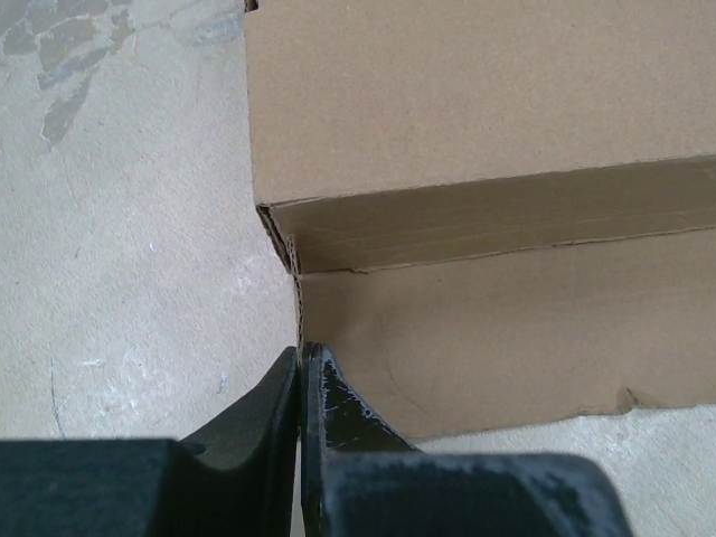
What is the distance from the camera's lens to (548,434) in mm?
161

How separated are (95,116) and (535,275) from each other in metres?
0.188

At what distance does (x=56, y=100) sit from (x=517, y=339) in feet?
0.695

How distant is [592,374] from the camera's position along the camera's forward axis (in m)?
0.165

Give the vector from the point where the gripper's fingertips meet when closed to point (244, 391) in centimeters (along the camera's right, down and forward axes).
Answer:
(-2.5, 1.7, 1.8)

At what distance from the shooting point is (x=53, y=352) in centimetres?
16.9

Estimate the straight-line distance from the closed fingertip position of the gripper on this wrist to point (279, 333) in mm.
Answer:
27

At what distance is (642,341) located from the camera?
167mm

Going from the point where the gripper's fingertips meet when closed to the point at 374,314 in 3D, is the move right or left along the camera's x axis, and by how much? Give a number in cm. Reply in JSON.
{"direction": "right", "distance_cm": 2.0}

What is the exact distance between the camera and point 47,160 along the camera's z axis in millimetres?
193

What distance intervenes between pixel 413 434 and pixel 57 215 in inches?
6.28

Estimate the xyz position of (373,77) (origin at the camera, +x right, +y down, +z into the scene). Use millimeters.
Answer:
(4, -51, 129)

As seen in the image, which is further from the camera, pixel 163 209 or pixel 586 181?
pixel 163 209

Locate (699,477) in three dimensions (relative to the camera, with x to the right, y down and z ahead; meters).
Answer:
(0.109, 0.067, 0.158)

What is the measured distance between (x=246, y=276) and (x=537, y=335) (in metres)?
0.105

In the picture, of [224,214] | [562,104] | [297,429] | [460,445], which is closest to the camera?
[297,429]

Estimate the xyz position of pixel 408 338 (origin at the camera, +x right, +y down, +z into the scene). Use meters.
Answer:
(0.017, 0.024, 0.168)

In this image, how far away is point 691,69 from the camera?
13.2cm

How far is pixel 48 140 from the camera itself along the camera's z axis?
0.195 m

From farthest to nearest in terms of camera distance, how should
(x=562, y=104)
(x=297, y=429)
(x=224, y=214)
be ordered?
1. (x=224, y=214)
2. (x=562, y=104)
3. (x=297, y=429)

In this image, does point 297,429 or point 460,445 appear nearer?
point 297,429

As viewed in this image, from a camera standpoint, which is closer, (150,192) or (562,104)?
(562,104)

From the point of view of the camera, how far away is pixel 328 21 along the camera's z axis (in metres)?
0.133

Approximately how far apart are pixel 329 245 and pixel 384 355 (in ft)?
0.147

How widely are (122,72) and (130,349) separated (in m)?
0.122

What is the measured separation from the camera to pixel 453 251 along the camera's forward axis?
16.4 cm

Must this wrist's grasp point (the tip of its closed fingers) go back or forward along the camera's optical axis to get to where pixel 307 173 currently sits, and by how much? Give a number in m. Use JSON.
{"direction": "back", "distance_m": 0.025}
